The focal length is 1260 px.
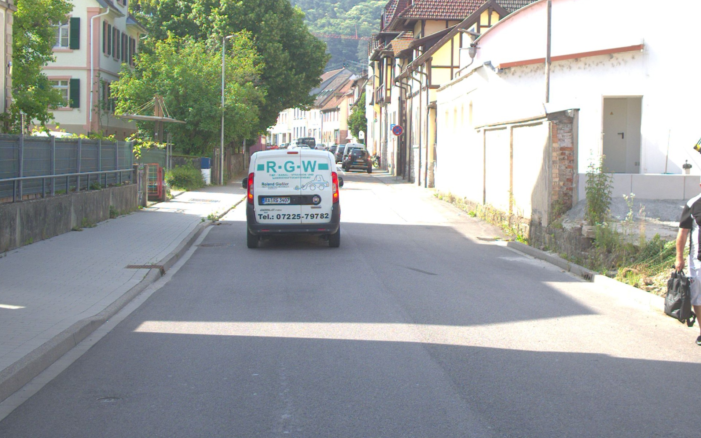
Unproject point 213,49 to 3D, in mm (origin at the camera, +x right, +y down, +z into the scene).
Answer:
(-7120, -8739, 65144)

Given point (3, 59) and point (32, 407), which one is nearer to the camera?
point (32, 407)

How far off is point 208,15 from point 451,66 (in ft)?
56.0

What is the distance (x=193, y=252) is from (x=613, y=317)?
941 cm

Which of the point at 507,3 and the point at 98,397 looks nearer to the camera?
the point at 98,397

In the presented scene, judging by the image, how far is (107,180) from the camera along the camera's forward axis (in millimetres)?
28730

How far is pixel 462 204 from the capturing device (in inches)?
1575

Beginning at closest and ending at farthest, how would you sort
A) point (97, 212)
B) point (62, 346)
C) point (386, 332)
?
point (62, 346) → point (386, 332) → point (97, 212)

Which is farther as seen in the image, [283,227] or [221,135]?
[221,135]

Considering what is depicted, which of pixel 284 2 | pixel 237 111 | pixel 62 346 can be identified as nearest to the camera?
pixel 62 346

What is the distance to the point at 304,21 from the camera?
236ft

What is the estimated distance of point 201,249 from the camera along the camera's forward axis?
2356 centimetres

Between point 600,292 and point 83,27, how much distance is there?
2119 inches

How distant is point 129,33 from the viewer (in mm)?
73271

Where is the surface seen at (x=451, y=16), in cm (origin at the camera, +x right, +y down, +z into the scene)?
(487, -970, 6046)

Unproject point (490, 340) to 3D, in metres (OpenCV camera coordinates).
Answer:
(1.35, 1.16, 12.12)

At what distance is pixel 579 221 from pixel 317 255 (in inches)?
187

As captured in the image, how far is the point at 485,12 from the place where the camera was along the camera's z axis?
6065 centimetres

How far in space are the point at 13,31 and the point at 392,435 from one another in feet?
90.0

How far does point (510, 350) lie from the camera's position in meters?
11.6

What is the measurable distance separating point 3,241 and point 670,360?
11230mm

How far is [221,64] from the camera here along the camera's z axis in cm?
5541

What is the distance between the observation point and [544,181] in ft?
83.7
